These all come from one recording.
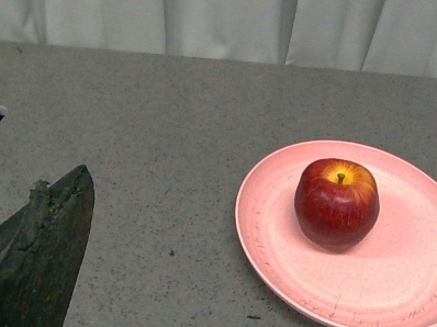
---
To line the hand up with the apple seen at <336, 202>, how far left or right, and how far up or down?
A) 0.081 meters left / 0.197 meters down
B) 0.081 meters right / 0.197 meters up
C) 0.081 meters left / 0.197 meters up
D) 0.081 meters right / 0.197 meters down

D

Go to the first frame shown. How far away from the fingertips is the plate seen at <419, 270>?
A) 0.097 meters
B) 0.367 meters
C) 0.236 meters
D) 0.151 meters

B

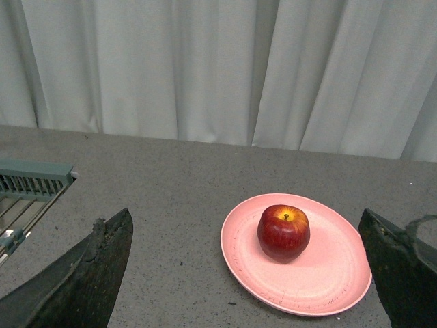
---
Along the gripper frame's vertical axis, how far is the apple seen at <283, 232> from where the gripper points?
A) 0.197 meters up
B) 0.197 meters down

B

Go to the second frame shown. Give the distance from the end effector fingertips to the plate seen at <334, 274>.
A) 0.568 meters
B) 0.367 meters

B

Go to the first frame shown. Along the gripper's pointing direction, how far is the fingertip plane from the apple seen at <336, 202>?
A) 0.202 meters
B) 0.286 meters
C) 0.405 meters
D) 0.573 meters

A

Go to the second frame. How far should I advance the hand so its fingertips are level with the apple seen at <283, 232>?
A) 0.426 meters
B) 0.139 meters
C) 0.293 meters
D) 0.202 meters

D

